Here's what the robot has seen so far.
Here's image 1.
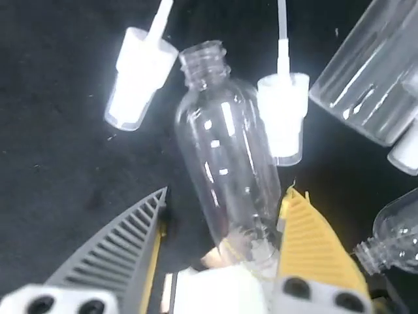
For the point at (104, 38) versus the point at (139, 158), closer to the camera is the point at (104, 38).
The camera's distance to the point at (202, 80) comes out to 13.0 cm.
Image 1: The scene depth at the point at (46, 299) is 7.1 cm.
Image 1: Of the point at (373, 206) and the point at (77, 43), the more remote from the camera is the point at (373, 206).
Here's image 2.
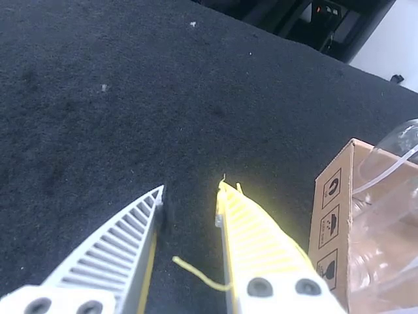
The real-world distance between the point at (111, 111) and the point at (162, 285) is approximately 14.4 cm.
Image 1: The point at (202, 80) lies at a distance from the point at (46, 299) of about 9.6 cm.
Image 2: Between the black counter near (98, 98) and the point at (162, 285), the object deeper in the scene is the black counter near (98, 98).
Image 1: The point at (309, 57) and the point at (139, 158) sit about 10.5 cm from each other.
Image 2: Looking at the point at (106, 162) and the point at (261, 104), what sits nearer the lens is the point at (106, 162).
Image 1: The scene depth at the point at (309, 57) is 14.8 cm.
